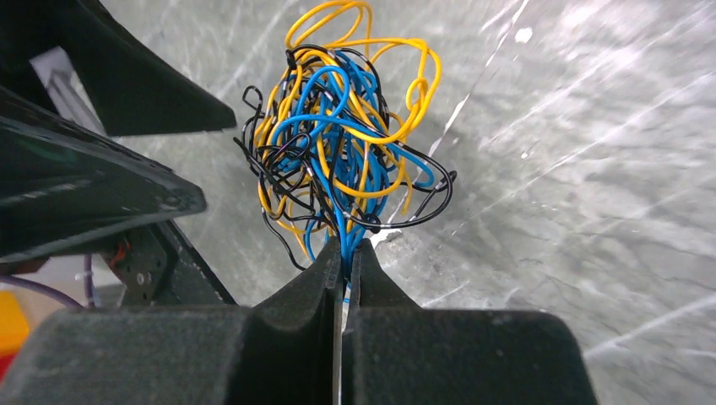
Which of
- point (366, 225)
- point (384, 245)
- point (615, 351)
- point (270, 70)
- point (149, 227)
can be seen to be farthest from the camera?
point (149, 227)

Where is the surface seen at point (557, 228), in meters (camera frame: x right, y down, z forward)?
(0.091, 0.013, 0.172)

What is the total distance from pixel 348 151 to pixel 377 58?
11.4 centimetres

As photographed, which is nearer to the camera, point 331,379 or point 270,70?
point 331,379

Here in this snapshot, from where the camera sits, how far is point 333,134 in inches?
5.31

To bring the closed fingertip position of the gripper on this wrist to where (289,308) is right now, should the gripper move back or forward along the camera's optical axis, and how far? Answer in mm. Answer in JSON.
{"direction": "back", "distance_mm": 73}

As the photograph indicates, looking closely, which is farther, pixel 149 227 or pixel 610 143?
pixel 149 227

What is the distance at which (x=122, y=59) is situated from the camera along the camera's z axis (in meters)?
0.193

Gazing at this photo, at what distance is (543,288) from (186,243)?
0.977 ft

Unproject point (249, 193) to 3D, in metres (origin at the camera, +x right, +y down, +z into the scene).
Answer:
(-0.090, -0.006, 0.287)

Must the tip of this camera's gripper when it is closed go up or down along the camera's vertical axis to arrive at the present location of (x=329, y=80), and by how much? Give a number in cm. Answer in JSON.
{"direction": "up", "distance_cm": 6.5}

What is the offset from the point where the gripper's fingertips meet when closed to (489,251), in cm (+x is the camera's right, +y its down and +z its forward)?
(7.0, 0.7, 3.9)

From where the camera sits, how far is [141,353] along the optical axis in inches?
1.20

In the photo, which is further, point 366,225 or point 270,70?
point 270,70

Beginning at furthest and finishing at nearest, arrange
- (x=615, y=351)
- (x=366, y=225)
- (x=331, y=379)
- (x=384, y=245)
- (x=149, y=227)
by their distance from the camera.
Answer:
(x=149, y=227), (x=384, y=245), (x=615, y=351), (x=366, y=225), (x=331, y=379)

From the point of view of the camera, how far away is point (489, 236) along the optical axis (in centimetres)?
18.8

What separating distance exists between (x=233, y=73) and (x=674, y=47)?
286mm

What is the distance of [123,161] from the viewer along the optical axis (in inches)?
5.45

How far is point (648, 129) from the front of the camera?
0.154 metres

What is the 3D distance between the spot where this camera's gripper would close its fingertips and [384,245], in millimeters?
74

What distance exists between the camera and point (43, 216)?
14.2 centimetres

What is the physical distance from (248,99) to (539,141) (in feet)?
0.717

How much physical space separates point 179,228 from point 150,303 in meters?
0.077

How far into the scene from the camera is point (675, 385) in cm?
14.7

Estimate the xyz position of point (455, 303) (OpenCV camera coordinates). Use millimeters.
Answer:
(49, 55, 196)

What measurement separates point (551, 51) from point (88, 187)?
211 mm

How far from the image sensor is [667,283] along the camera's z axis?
0.489ft
